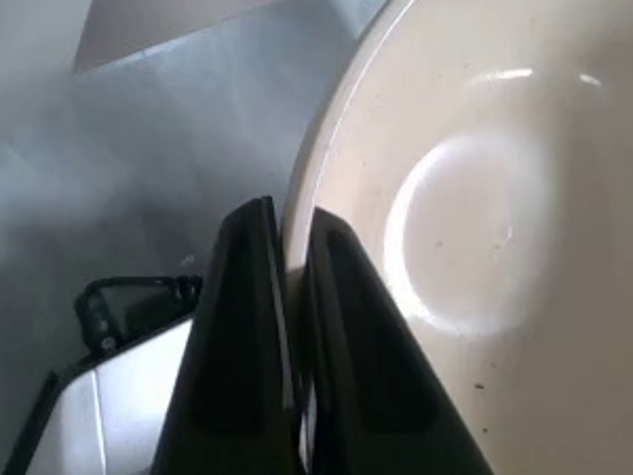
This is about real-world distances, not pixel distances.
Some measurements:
Point (64,182) and point (39,174) sit about 2.6cm from each other.
Between point (608,1) and point (39,174), the one more in the foreground is point (608,1).
From where the picture was taken, point (532,452) is about 16.2cm away.
The straight-line distance between point (433,248) and point (325,7) is 70.1cm.
In this image, the depth of point (433,248) is roughly 16.2cm.
distance from point (608,1) to point (570,41) is roughly 1.0cm
